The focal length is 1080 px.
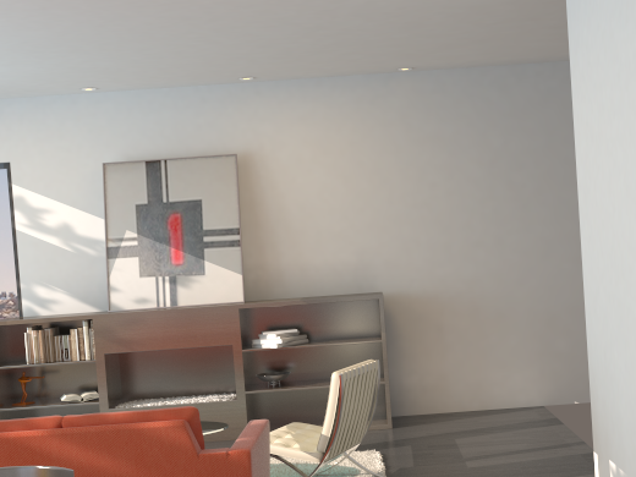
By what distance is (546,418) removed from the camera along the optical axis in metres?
9.14

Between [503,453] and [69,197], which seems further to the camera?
[69,197]

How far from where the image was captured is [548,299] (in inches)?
389

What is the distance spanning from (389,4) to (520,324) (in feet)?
12.5

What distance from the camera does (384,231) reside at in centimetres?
995

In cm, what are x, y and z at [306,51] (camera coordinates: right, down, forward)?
(-9, -147, 870)

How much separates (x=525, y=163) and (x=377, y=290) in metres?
1.79

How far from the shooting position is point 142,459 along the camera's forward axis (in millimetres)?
5169

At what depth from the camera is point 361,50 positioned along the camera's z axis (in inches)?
346

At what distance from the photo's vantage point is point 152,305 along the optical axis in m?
9.67

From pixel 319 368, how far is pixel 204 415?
1153mm

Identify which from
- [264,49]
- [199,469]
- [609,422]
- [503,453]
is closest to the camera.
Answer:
[199,469]

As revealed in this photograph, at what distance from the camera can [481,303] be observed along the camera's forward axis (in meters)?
9.90

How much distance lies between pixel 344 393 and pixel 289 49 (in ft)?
10.3

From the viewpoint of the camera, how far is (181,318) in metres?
9.34

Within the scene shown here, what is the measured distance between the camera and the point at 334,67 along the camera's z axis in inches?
375

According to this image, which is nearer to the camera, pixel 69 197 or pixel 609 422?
pixel 609 422

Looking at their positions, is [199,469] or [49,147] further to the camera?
[49,147]

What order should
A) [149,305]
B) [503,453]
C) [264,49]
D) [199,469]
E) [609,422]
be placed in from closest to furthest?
[199,469], [609,422], [503,453], [264,49], [149,305]

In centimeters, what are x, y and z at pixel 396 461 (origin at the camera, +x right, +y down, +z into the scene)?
(57, 162, 779)

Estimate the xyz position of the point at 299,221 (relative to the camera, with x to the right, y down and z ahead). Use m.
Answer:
(-0.17, -0.15, 9.99)

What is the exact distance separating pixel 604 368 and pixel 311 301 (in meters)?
3.74

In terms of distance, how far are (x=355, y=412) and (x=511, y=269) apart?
11.6 feet
